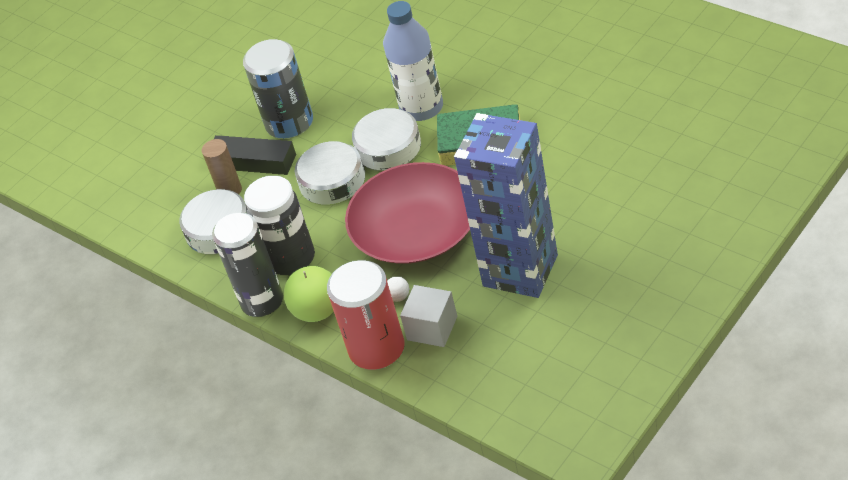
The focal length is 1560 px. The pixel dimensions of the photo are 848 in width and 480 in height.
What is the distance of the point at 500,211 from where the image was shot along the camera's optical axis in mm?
1703

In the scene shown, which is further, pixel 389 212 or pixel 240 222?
pixel 389 212

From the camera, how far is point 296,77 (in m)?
1.99

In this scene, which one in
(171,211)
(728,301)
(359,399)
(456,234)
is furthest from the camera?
(359,399)

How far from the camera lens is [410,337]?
1.78 meters

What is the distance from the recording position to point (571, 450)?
1.65m

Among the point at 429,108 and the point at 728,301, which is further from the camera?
the point at 429,108

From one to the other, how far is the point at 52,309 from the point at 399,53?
1.27m

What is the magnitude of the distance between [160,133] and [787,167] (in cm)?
82.5

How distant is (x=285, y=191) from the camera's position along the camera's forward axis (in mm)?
1813

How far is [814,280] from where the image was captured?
2697mm

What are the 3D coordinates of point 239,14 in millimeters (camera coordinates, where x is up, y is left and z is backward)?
(324, 265, -2239)

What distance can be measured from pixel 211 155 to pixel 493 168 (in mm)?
443

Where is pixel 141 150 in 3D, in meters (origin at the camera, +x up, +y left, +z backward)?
(0.119, 0.377, -2.082)

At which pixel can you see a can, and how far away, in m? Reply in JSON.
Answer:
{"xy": [386, 138], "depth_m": 1.966}

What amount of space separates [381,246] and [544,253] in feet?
0.70

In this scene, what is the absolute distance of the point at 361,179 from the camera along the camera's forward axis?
77.03 inches

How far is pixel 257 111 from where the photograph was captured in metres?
2.09

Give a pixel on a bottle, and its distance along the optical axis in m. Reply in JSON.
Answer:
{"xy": [411, 64], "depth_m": 1.956}
